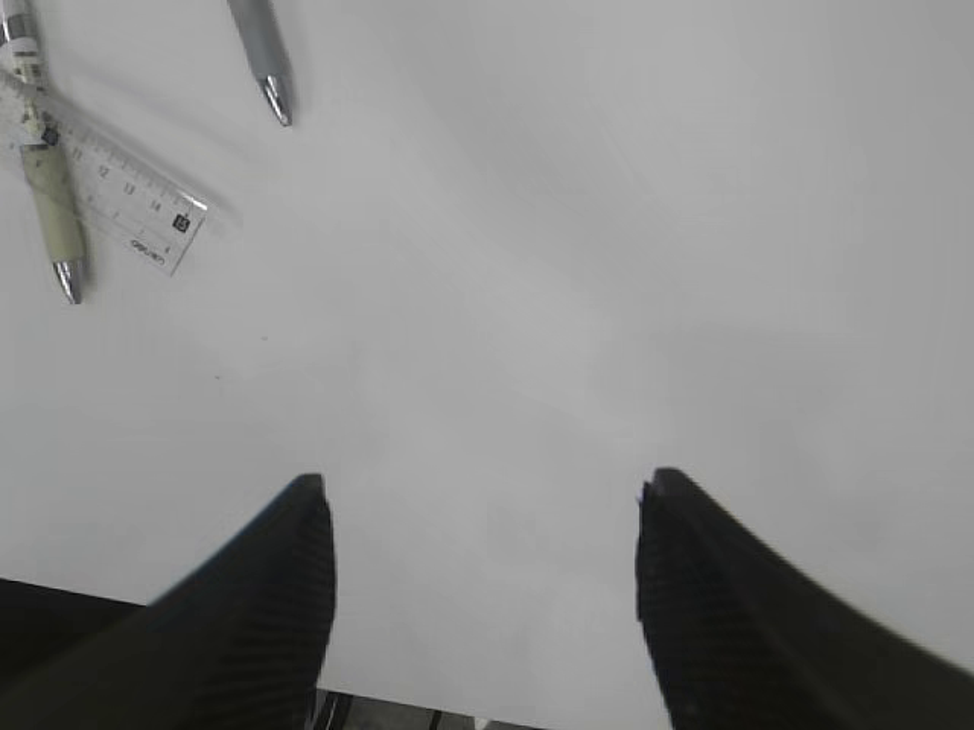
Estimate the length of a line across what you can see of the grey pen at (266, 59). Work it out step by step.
Actual span ≈ 1.2 cm
Edges: (250, 65), (285, 54)
Span in the image = √((285 - 250)² + (65 - 54)²) = 37 px
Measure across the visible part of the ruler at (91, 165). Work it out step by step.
Actual span ≈ 2.9 cm
Edges: (63, 204), (111, 139)
Span in the image = √((111 - 63)² + (204 - 139)²) = 81 px
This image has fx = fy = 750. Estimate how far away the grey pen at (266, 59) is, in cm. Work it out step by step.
Distance = focal length · actual span / span in the image = 750 · 1.2 / 37 = 24.3 cm
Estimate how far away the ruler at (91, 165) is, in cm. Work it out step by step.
Distance = focal length · actual span / span in the image = 750 · 2.9 / 81 = 26.9 cm
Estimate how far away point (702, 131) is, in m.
0.27
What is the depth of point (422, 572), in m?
0.31
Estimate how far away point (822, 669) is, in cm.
6.8
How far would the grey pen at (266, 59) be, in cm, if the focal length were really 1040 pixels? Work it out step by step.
Distance = focal length · actual span / span in the image = 1040 · 1.2 / 37 = 33.7 cm
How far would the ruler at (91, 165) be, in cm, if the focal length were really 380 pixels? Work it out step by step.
Distance = focal length · actual span / span in the image = 380 · 2.9 / 81 = 13.6 cm
